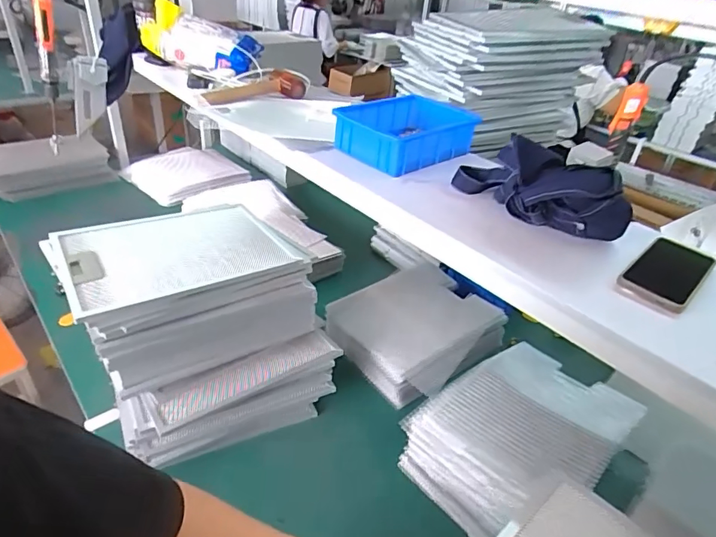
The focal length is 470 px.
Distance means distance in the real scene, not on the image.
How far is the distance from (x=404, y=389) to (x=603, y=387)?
374 millimetres

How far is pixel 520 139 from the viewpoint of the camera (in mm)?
660

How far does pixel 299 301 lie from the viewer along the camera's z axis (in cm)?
84.1

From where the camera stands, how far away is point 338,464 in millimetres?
962

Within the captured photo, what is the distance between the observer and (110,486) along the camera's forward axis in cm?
34.7

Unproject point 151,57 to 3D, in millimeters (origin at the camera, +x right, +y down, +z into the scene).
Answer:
(-580, -594, 1335)

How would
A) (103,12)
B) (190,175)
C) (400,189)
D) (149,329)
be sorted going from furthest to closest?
(190,175) > (103,12) > (400,189) > (149,329)

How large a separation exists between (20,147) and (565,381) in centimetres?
184.1

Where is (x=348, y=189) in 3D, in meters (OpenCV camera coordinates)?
(-0.017, -0.136, 0.819)

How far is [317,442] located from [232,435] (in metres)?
0.182

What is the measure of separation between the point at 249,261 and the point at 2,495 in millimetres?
550

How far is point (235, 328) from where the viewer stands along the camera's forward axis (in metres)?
0.797

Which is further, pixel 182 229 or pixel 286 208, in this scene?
pixel 286 208

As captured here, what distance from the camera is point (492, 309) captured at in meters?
1.088

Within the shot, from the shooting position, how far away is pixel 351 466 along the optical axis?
3.157 ft

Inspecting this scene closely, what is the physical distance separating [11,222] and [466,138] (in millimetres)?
1441

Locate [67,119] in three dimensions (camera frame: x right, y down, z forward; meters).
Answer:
(-0.754, -0.386, 1.231)

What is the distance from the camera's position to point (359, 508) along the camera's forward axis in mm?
941

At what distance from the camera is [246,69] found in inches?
47.23

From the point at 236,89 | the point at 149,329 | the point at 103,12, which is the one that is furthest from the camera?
the point at 103,12

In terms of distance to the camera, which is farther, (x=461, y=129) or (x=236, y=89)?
(x=236, y=89)

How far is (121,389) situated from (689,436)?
94.1 cm

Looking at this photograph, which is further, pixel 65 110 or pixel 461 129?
pixel 65 110
